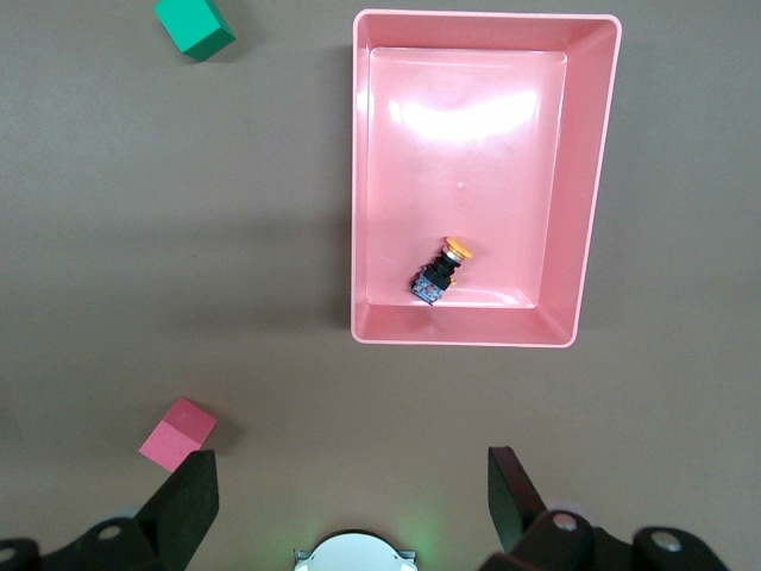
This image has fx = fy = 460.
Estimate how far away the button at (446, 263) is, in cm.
54.1
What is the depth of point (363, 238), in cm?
54.3
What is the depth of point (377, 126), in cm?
52.5
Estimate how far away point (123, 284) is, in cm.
58.5
